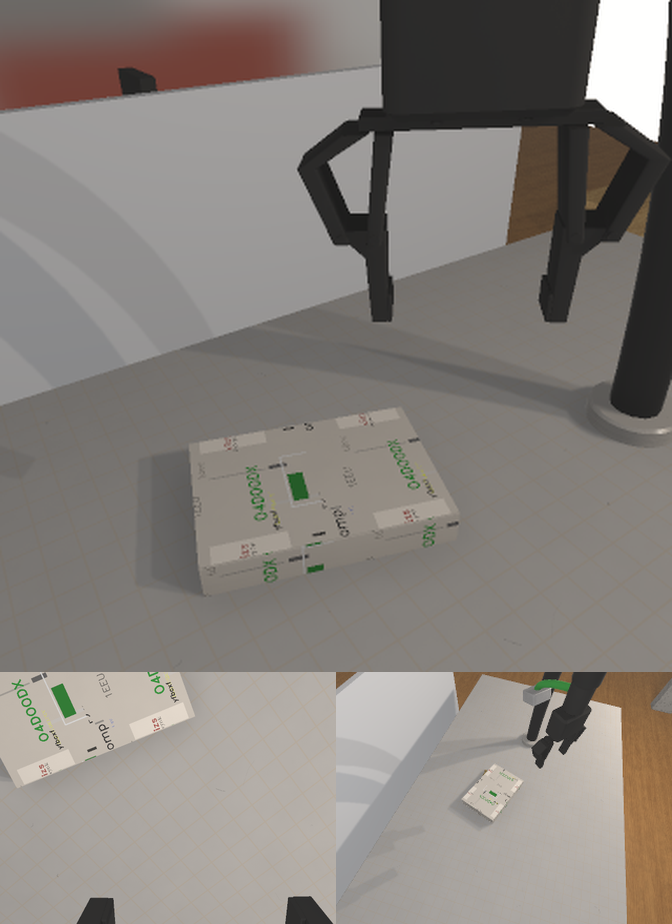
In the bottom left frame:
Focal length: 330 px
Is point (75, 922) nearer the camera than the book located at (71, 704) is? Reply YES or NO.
NO
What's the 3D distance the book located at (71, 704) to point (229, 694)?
Roughly 7 inches
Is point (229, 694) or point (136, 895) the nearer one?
Point (229, 694)
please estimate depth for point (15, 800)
Roughly 15 inches
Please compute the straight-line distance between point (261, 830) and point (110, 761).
Roughly 8 inches
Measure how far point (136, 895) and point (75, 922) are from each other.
Roughly 4 inches
